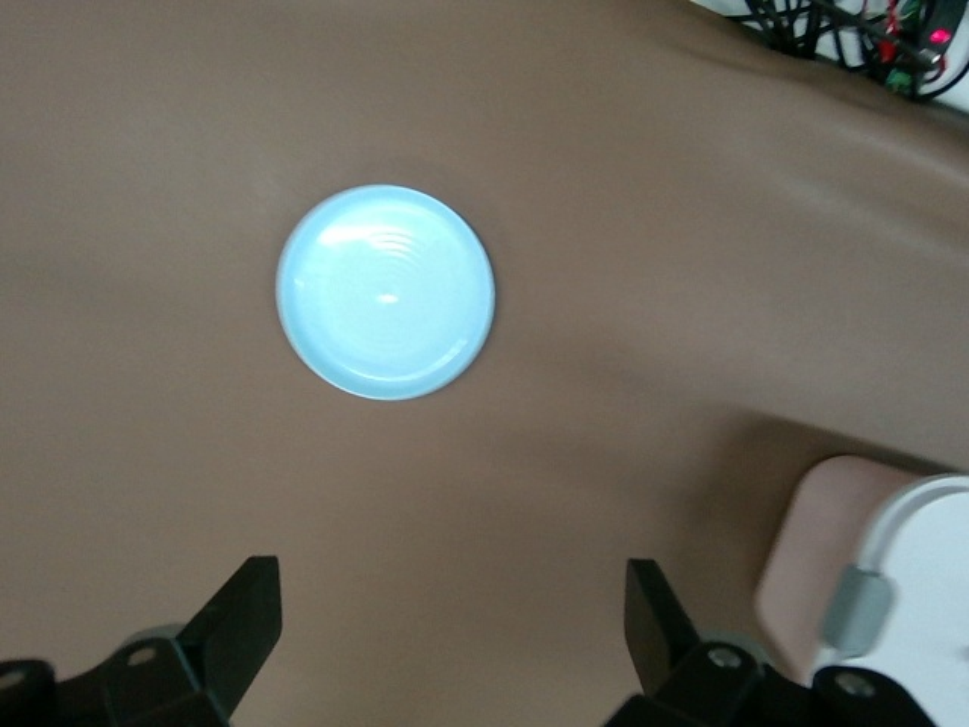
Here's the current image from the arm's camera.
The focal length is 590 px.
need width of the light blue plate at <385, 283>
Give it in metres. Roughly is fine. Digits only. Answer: 0.19
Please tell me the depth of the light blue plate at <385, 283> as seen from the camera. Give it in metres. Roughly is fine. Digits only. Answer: 0.52
